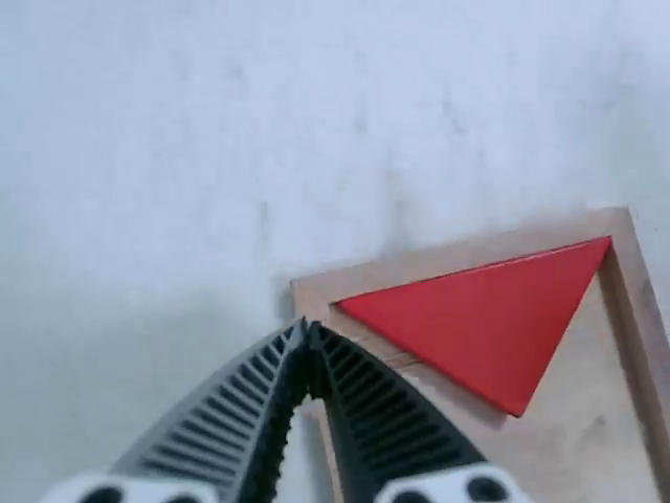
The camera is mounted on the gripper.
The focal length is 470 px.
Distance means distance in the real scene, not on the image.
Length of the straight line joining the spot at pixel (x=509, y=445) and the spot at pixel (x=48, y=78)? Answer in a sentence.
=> I'd say 7.3in.
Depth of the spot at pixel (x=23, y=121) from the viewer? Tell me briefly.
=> Around 5.9in.
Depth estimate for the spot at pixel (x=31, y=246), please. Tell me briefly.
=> Estimated at 5.7in.
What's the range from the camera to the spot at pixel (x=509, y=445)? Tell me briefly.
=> Depth: 5.8in.
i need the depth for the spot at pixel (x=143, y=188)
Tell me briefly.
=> 5.9in, roughly.
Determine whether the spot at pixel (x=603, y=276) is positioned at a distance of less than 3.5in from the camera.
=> no
